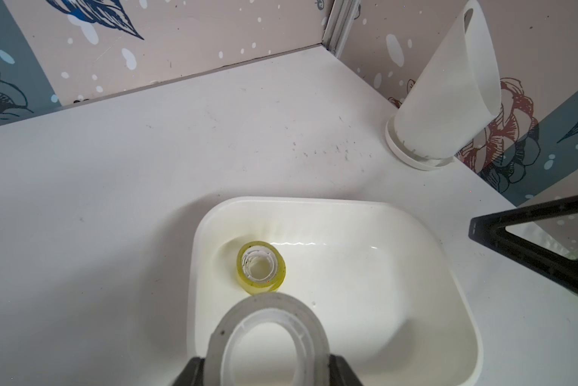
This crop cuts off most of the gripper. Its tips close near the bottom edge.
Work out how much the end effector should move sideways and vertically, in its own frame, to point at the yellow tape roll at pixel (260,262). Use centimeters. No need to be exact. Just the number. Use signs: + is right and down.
-1, 6
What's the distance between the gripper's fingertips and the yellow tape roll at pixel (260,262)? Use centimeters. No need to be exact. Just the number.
16
